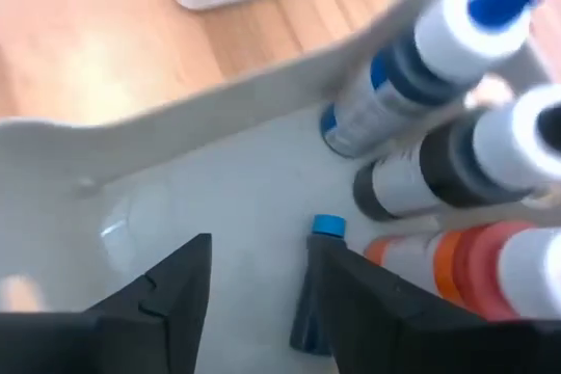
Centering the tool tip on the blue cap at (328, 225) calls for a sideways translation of 4cm to the right.
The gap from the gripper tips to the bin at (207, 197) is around 7cm.
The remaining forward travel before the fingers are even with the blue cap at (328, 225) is 5cm.
